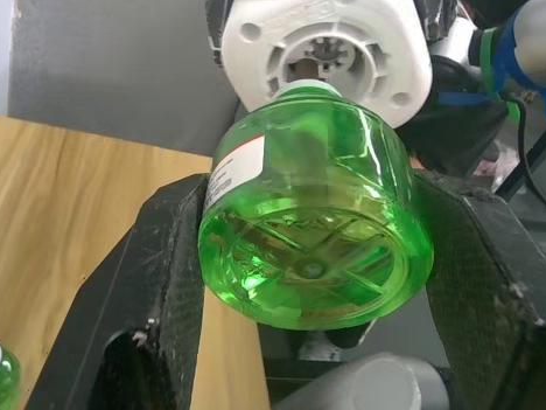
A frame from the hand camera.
From the image, the width of the bottle at x=314, y=242 is estimated at 41 mm.
